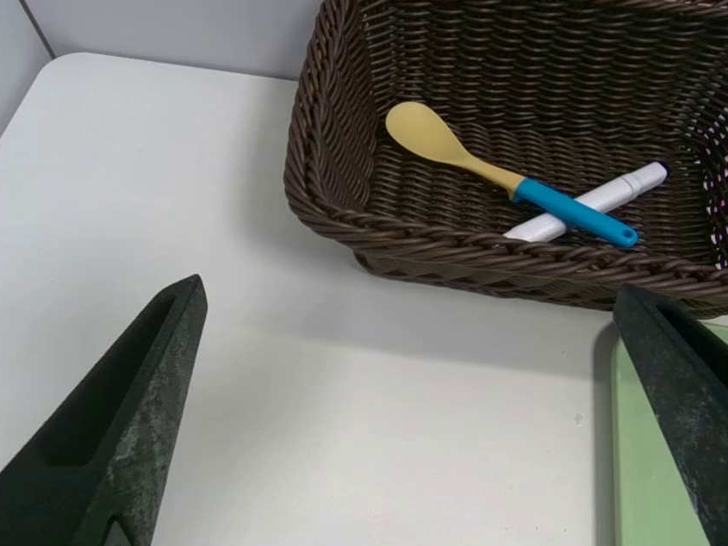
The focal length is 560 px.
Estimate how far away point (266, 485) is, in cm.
29.4
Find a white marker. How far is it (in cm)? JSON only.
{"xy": [603, 199], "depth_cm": 34.9}
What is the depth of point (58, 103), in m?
0.410
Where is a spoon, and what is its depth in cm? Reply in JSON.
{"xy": [420, 130], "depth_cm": 37.2}
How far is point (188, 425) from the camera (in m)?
0.307
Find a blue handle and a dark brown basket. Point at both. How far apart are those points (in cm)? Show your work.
Blue handle: pixel (534, 192), depth ≈ 34.2 cm
Dark brown basket: pixel (584, 89), depth ≈ 36.9 cm
Gap in the image plane ≈ 8.6 cm
Depth gap = 36.9 - 34.2 = 2.7 cm
Straight-line distance = sqrt(gap in the image plane^2 + depth gap^2) = sqrt(8.6^2 + 2.7^2) = 9.0 cm
